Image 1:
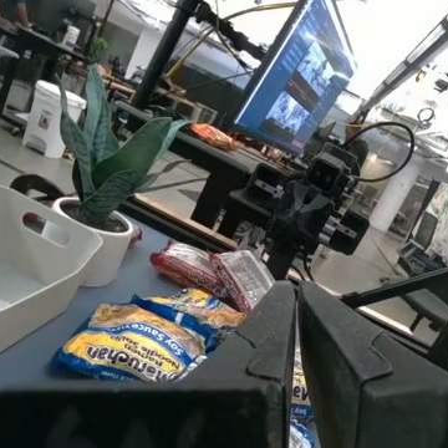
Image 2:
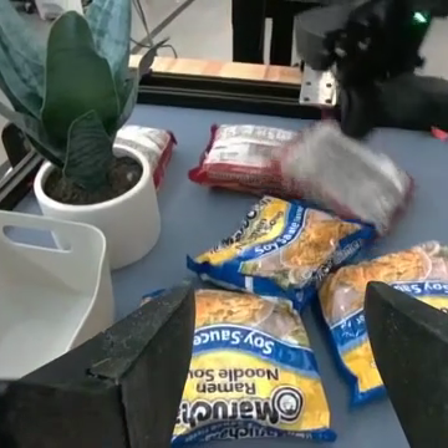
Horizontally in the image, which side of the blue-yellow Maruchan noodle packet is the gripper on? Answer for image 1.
right

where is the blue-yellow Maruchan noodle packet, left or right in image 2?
right

